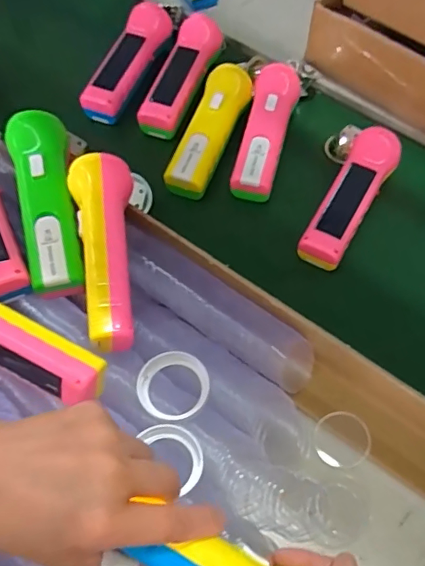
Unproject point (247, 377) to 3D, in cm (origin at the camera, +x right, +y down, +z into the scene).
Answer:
(2.9, 8.1, 39.5)

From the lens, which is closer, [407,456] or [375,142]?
[407,456]

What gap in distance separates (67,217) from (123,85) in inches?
9.74

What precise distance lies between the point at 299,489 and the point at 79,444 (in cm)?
19.7

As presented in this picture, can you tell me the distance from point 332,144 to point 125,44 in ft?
0.89

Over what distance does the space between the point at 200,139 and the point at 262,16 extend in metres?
0.29

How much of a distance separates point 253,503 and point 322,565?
82 millimetres

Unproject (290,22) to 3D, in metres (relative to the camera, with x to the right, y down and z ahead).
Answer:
(0.104, -0.333, 0.695)

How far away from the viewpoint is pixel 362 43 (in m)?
0.59

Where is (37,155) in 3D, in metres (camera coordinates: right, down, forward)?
(-0.145, -0.101, 0.436)

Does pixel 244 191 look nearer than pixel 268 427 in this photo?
No

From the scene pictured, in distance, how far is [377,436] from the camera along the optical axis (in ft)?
1.27

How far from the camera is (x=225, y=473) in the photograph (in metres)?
0.36

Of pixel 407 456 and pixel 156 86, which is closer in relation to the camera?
pixel 407 456

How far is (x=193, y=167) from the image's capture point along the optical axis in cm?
52.4

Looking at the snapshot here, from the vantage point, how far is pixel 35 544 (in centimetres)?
22.2

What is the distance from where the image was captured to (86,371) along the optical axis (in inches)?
13.67

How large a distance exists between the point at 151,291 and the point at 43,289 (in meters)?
0.09

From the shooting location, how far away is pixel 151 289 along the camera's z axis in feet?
1.41

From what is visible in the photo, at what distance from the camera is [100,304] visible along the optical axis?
36.6cm

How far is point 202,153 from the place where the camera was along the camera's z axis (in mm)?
532

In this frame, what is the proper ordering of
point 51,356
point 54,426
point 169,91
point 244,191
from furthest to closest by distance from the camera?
point 169,91, point 244,191, point 51,356, point 54,426

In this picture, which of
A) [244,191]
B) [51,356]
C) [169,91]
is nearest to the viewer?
[51,356]
